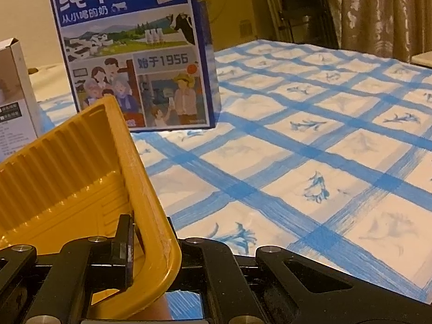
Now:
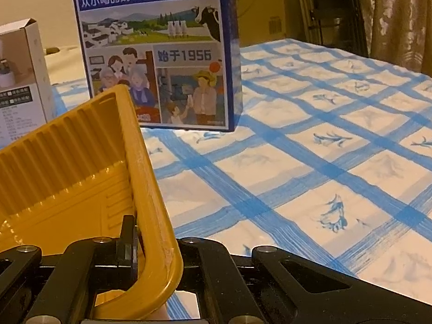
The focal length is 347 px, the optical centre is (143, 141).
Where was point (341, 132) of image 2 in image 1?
[316, 118]
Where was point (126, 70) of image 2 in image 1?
[109, 79]
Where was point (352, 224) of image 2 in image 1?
[334, 194]
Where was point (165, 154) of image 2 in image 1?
[153, 154]
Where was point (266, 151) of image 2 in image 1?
[247, 142]
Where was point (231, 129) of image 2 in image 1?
[212, 126]
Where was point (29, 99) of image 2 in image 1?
[19, 114]
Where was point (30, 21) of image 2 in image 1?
[14, 40]
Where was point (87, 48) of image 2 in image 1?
[70, 62]
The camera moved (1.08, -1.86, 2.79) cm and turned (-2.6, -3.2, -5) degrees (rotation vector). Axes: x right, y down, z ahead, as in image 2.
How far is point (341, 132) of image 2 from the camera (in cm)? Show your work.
In image 1: (316, 118)
Lens distortion: too large to triangulate
Estimated depth ≈ 41.9 cm
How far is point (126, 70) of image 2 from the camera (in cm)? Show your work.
In image 1: (109, 79)
Lens distortion: small
With the camera's turn undone = (109, 79) rotated by (2.6, 3.2, 5) degrees = (134, 61)
Shift in y = 61 - 70 = -9 px, too small to triangulate
Estimated depth ≈ 50.2 cm
